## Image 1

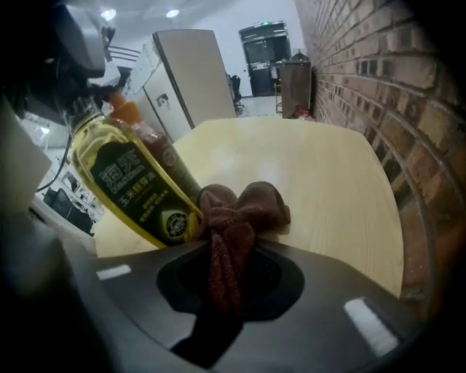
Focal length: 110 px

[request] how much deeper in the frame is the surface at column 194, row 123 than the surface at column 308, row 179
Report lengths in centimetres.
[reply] About 122.6 cm.
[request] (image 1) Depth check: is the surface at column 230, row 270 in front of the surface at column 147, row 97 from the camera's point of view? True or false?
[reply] True.
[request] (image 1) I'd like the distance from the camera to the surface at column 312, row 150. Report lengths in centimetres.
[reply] The depth is 19.4 cm.
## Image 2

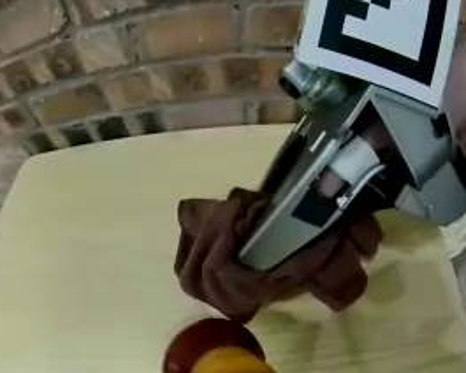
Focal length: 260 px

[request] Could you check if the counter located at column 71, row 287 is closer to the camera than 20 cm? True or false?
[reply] False.
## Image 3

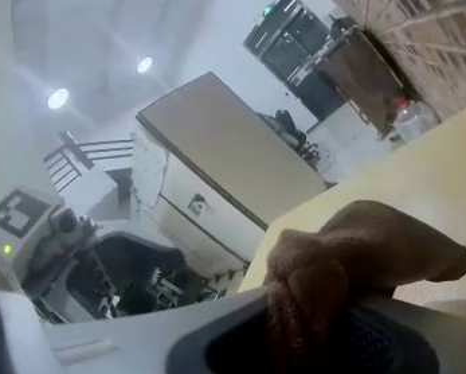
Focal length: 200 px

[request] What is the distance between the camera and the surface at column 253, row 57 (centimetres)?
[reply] Estimated at 441.9 cm.
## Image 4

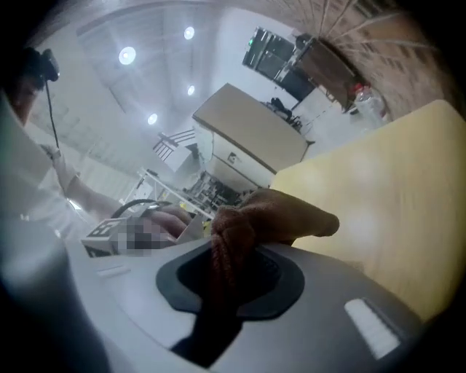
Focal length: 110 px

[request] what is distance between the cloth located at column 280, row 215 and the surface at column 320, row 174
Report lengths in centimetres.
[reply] Approximately 26.7 cm.
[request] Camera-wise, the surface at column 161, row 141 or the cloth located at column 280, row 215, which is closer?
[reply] It looks like the cloth located at column 280, row 215 is nearer.
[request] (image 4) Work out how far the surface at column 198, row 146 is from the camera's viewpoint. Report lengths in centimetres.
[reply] 231.3 cm from the camera.
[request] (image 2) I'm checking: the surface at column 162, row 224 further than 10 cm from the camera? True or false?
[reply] True.
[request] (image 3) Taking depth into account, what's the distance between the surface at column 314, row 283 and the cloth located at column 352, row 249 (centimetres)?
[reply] Around 2.8 cm, point to point.
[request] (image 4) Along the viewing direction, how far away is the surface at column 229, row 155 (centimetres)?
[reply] 192.4 cm, roughly.
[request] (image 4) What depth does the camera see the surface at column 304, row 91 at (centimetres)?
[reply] The depth is 278.9 cm.
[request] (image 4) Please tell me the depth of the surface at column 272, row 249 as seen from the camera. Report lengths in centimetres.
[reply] Approximately 7.5 cm.
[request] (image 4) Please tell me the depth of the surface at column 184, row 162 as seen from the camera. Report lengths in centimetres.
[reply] The surface at column 184, row 162 sits about 407.5 cm away.
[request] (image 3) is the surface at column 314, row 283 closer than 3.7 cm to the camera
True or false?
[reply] False.
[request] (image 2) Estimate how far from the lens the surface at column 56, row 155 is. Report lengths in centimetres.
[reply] Somewhere near 40.5 cm.
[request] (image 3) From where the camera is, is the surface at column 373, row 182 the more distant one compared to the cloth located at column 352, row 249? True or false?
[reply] True.
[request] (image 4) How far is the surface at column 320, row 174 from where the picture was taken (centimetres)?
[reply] It's roughly 26.6 cm from the lens.
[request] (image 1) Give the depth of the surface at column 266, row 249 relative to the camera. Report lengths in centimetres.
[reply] I'd say 7.2 cm.
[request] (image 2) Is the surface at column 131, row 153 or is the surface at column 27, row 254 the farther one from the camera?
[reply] The surface at column 131, row 153 is farther.
